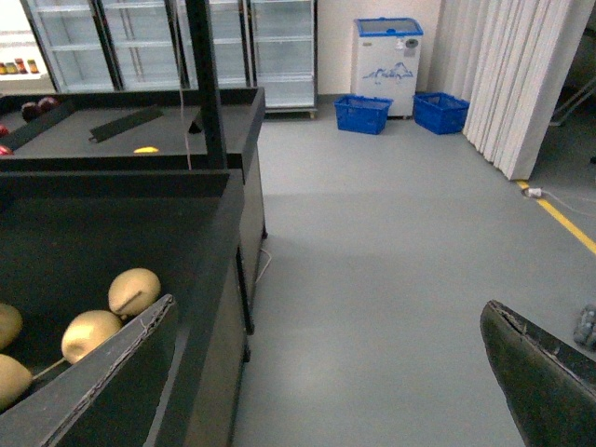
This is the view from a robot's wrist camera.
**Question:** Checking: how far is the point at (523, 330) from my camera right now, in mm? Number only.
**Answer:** 84

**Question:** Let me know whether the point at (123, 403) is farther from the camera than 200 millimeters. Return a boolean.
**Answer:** False

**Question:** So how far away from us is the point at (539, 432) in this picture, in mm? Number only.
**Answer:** 79

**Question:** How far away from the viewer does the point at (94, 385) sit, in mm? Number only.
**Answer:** 67

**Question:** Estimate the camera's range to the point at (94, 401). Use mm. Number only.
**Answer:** 65

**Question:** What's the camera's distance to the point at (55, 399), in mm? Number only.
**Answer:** 64

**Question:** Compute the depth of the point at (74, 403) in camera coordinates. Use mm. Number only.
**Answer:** 63

